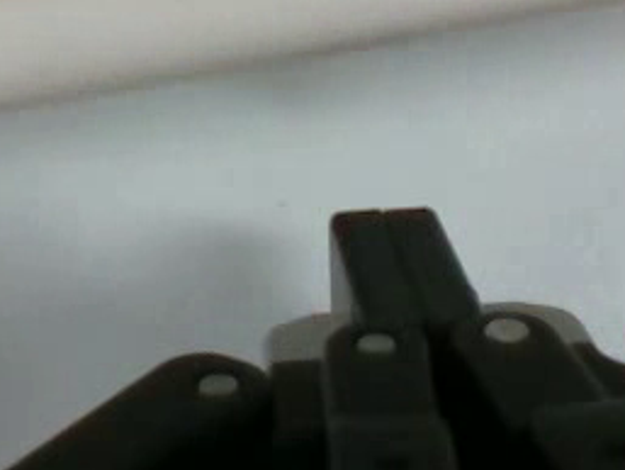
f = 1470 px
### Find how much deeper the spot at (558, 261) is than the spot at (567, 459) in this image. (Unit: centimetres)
10.4

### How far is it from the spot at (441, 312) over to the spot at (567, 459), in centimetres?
3.9

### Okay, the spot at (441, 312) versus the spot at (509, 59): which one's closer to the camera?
spot at (441, 312)

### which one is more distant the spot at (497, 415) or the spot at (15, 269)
spot at (15, 269)

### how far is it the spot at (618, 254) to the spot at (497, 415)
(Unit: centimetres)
9.5

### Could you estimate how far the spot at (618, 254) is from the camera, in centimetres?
22.4

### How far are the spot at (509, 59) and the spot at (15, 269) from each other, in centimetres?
8.2

